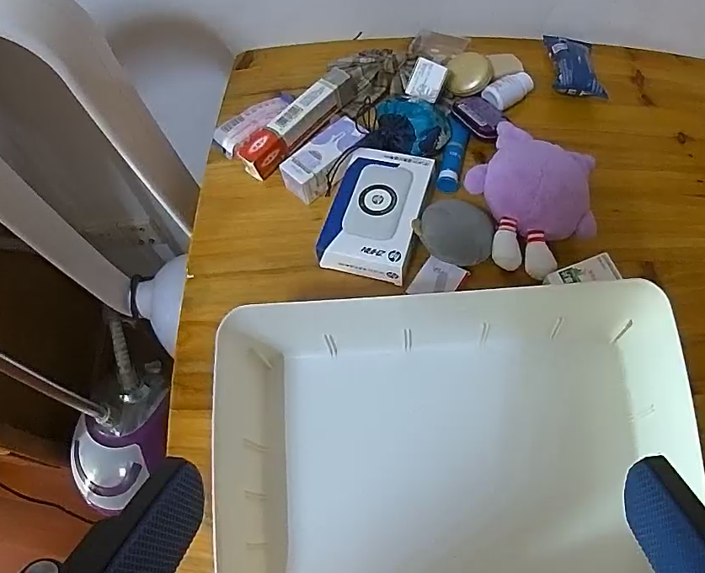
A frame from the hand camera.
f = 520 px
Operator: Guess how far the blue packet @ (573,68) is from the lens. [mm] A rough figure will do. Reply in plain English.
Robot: 485 mm from the camera.
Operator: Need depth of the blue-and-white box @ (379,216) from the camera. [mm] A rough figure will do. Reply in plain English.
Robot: The camera is 434 mm from the blue-and-white box @ (379,216).
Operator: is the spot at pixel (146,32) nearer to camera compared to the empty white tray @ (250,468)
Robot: no
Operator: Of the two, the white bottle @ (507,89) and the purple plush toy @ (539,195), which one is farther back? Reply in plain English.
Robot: That's the white bottle.
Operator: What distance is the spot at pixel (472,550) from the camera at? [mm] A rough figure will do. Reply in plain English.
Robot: About 334 mm.
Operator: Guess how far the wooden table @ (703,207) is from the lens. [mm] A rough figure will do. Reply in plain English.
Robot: The camera is 429 mm from the wooden table @ (703,207).
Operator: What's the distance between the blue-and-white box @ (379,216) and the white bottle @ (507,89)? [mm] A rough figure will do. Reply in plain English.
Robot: Somewhere around 201 mm.
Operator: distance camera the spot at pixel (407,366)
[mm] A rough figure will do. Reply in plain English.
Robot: Roughly 401 mm from the viewpoint.
